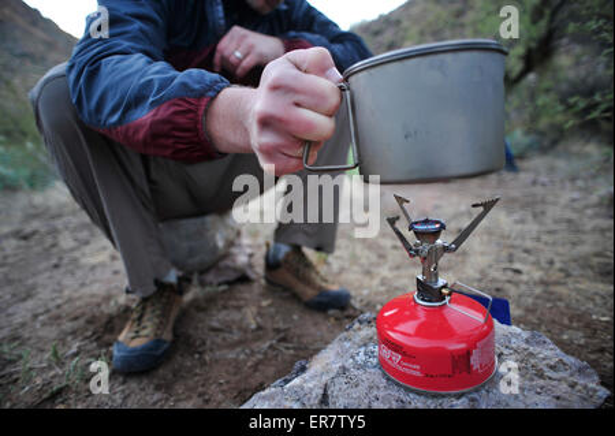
Weighing the large rock against the hiking boot seen at (148, 331) for camera distance, the nearer is the large rock.
Weighing the pot rim against the red fuel canister for camera distance, the nearer is the pot rim.
Weighing the spot at (131, 89) against the metal cooking pot for camera distance, the nearer is the metal cooking pot.
Weighing the spot at (298, 192) against the spot at (55, 134) for camera distance, the nearer is the spot at (55, 134).
A straight line from the large rock seen at (376, 390) to the red fuel canister seen at (436, 343) would be 8.6 cm long.
Between the hiking boot seen at (148, 331) and the pot rim seen at (425, 51), the distance is 60.0 cm.
